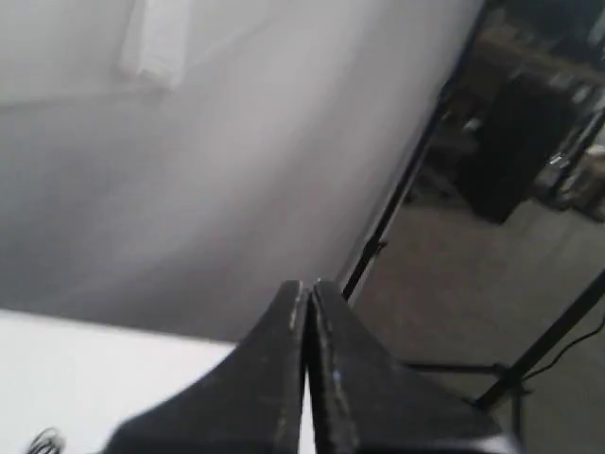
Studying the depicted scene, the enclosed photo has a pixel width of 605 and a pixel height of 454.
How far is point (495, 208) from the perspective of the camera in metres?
3.210

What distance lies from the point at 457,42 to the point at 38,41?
77.7 centimetres

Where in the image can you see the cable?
[43, 440]

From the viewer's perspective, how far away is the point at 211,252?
1.117m

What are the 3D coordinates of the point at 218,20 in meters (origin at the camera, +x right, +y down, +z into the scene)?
(-0.141, -0.320, 0.797)

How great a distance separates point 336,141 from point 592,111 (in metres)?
2.398

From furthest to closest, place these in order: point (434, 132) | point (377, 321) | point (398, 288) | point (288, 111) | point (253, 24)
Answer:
point (398, 288) → point (377, 321) → point (434, 132) → point (288, 111) → point (253, 24)

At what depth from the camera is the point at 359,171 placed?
1091mm

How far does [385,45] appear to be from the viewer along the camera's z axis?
91.9 cm

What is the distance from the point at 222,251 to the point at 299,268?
222 millimetres

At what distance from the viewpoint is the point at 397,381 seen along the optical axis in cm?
7.0

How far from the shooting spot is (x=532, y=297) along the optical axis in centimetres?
267.8

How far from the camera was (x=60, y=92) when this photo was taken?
2.661 feet

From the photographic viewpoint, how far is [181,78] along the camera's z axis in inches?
33.20

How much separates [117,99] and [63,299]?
50.1 centimetres

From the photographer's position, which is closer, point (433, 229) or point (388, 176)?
point (388, 176)

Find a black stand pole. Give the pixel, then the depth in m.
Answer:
[406,180], 1.123 m

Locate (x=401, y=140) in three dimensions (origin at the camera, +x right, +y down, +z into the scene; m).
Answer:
(0.229, -0.157, 1.073)

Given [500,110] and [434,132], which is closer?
[434,132]
